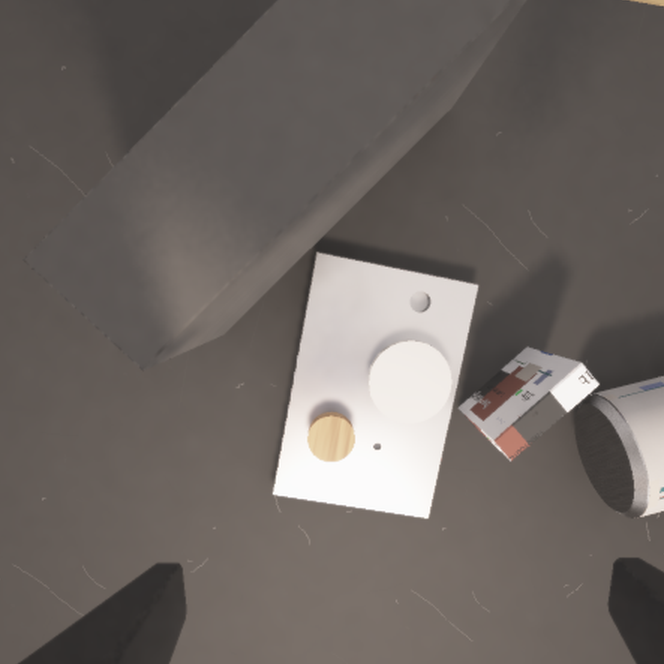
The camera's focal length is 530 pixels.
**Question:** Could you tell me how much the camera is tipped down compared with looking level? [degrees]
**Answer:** 85

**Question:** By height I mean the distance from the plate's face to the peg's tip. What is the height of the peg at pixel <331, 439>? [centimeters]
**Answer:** 1.0

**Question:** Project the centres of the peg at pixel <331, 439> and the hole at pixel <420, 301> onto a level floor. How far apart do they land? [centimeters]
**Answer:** 8.6

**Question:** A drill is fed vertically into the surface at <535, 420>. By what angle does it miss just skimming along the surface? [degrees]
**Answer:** 90

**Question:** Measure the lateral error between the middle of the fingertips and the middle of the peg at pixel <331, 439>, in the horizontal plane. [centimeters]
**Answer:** 1.6

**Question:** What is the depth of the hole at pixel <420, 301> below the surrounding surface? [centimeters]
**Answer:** 0.8

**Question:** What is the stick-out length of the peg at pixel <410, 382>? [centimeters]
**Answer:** 0.8

